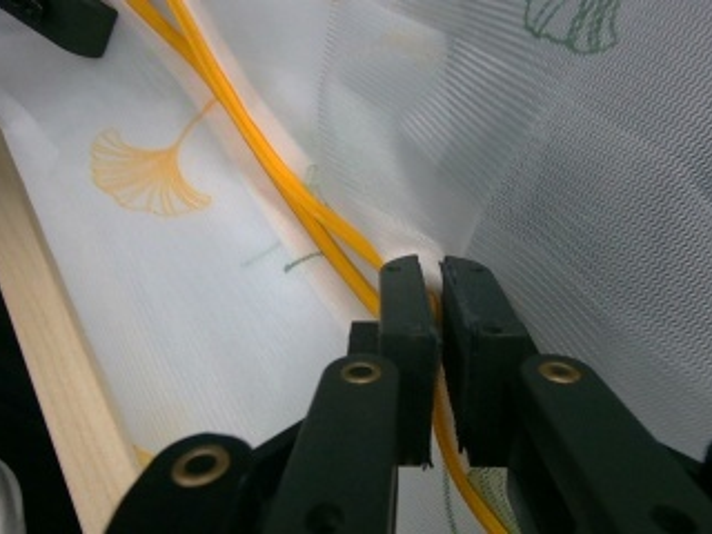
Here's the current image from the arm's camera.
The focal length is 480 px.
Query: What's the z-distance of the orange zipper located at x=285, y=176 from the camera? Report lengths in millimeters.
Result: About 169 millimeters
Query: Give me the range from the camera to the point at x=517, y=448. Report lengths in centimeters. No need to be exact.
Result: About 7 centimeters
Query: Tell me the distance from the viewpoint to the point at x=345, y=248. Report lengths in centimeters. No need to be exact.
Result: About 15 centimeters
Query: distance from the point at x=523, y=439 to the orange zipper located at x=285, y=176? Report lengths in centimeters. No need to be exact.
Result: About 13 centimeters
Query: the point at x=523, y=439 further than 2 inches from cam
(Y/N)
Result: Y
